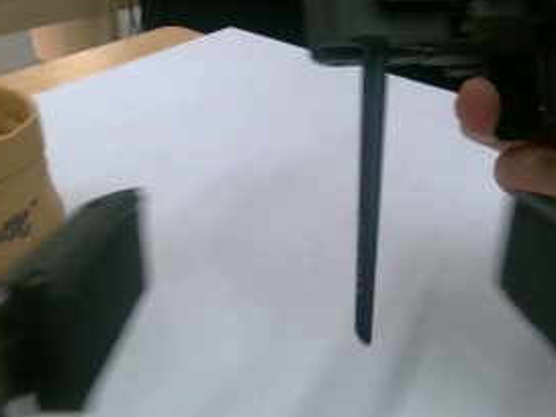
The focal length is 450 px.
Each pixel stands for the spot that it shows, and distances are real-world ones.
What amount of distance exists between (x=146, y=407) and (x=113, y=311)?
12.3 centimetres

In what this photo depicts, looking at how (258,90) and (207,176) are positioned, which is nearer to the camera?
(207,176)

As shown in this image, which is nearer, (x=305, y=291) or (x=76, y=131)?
(x=305, y=291)

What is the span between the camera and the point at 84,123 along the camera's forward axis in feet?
1.154

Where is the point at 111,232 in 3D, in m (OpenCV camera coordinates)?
(-0.029, 0.004, 0.077)

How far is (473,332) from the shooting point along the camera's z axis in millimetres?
227

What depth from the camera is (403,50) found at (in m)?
0.136

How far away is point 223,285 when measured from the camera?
235 millimetres

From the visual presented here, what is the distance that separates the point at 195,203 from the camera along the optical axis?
0.940 ft

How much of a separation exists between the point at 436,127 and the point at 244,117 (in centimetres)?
17.3

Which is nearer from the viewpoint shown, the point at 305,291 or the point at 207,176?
the point at 305,291

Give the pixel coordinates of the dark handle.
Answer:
(368,199)

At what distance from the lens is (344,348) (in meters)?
0.211

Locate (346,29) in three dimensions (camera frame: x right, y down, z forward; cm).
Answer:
(1.9, -4.9, 12.1)

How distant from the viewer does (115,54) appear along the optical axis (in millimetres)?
522

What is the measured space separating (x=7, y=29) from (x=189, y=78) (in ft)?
4.602

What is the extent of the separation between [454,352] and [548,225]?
6.19 inches

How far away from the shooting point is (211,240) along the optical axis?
261mm
